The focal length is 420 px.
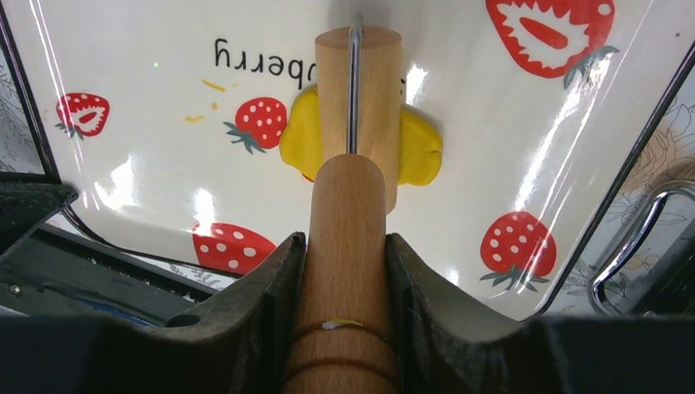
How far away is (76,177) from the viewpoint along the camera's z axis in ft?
0.999

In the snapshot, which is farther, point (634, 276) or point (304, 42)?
point (634, 276)

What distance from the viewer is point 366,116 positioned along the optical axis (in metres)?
0.191

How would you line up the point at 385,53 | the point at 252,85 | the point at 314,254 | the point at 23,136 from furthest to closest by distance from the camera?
the point at 23,136, the point at 252,85, the point at 385,53, the point at 314,254

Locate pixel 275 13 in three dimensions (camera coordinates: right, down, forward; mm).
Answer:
(-37, -95, 216)

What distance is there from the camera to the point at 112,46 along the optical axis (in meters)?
0.242

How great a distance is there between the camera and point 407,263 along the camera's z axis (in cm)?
11.2

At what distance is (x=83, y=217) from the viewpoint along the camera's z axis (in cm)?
32.9

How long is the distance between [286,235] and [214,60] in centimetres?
12.9

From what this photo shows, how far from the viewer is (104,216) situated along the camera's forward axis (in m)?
0.325

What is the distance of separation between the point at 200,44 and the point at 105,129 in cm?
10.0

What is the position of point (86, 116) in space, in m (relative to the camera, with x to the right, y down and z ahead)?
(-0.172, -0.053, 0.273)

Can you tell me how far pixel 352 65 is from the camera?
0.178m

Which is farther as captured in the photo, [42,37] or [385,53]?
[42,37]

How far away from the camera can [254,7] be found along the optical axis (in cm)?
21.6

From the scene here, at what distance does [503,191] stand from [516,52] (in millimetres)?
83

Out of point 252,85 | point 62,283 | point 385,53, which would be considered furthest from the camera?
point 62,283

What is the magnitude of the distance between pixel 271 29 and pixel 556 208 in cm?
19.4

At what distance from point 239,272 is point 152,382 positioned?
0.970 feet

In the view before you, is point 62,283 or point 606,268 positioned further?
point 62,283

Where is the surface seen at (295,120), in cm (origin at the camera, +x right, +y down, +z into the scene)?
(-3.1, -4.5, 24.6)

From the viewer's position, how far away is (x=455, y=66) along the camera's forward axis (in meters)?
0.216
